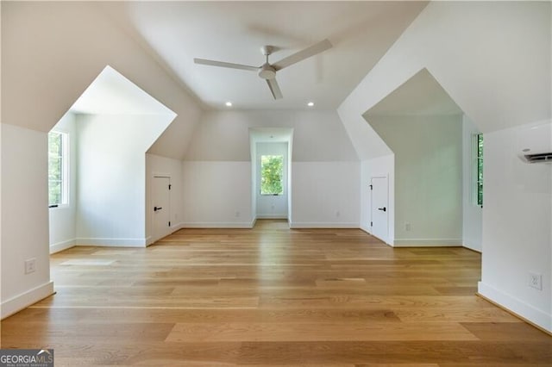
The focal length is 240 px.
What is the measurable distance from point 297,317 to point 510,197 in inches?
85.0

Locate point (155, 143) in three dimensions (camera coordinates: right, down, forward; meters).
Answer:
(-2.18, -0.73, 4.31)

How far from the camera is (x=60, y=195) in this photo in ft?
13.5

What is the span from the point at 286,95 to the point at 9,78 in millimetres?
3256

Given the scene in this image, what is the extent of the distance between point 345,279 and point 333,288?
0.30 metres

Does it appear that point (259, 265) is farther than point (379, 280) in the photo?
Yes

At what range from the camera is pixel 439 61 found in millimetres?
2236

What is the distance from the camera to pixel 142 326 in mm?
1889

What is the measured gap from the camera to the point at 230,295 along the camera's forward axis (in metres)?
2.41

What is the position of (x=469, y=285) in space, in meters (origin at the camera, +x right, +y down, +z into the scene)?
(2.14, 1.13, 2.64)

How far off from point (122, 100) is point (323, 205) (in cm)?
452

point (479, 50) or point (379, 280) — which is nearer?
point (479, 50)

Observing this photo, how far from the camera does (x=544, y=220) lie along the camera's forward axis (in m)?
1.87

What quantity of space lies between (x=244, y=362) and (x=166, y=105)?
3594 mm

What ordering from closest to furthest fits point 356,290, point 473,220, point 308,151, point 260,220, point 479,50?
point 479,50, point 356,290, point 473,220, point 308,151, point 260,220

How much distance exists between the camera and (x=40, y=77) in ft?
6.75

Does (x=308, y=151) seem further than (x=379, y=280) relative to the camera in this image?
Yes

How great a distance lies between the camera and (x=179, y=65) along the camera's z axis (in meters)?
3.07

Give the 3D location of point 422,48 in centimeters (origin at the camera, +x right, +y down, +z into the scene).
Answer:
(142, -131, 231)

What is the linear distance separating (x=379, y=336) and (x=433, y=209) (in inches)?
130

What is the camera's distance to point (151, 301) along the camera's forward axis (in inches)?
91.0

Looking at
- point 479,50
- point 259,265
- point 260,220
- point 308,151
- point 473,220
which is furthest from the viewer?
point 260,220

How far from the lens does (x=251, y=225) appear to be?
6.05m
